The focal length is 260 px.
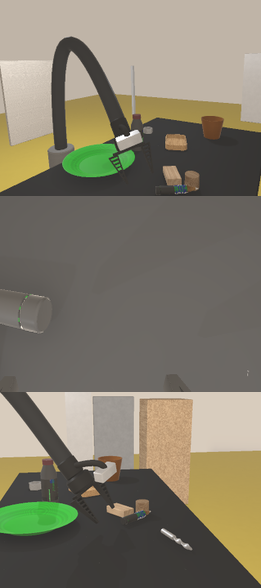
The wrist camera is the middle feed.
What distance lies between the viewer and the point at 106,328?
0.13 m

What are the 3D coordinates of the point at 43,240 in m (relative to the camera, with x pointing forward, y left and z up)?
(0.138, 0.048, 0.031)

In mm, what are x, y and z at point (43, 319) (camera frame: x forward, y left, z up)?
(121, 43, -12)

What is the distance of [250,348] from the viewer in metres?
0.12

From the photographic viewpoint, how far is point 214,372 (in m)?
0.12

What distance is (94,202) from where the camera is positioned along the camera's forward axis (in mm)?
137

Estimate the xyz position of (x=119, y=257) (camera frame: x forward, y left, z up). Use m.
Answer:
(0.132, 0.006, 0.019)

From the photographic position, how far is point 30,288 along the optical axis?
0.14 m

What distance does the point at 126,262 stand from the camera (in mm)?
131

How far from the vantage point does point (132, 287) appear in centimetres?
12.9

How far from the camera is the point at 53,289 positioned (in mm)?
134

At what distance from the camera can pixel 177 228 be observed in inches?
5.13

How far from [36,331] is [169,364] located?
0.07 metres
